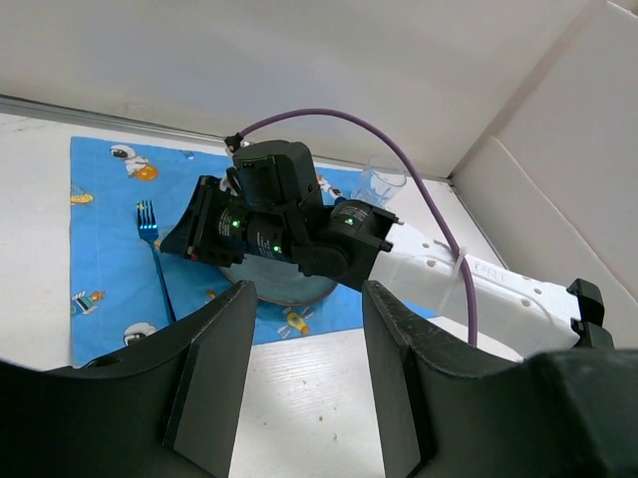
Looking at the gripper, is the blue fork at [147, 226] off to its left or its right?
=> It's left for the blue fork at [147, 226].
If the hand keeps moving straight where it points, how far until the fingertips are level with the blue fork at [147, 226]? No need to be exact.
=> Something like 0.26 meters.
